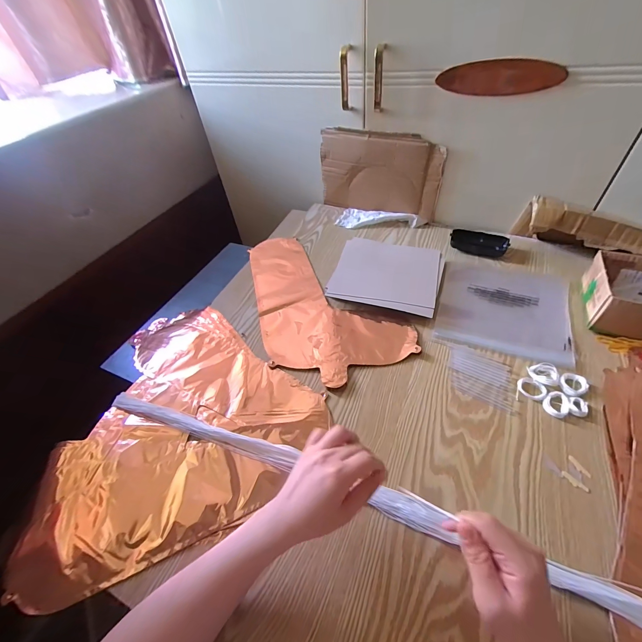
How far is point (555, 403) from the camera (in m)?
0.41
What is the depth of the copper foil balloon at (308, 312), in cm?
60.1
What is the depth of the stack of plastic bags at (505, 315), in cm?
54.5
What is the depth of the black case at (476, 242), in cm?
64.8
